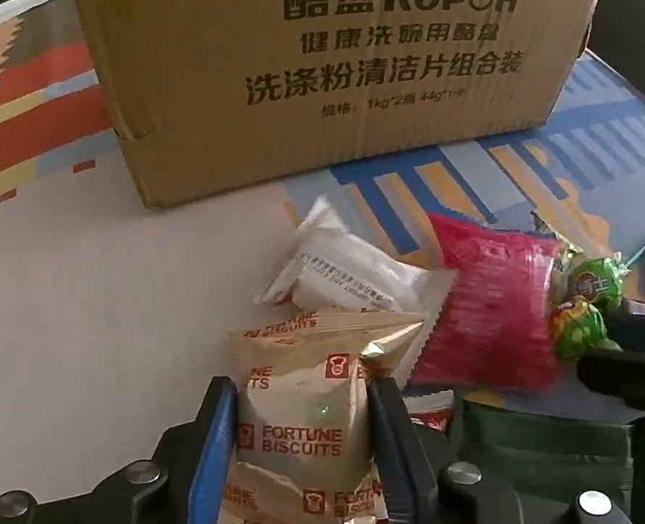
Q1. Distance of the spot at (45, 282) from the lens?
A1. Approx. 0.173 m.

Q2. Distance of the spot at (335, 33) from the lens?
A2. Approx. 0.148 m.

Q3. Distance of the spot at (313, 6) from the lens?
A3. Approx. 0.136 m.

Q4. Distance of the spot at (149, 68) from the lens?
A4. Approx. 0.133 m.

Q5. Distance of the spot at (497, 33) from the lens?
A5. Approx. 0.168 m.

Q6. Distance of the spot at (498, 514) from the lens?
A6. Approx. 0.062 m.

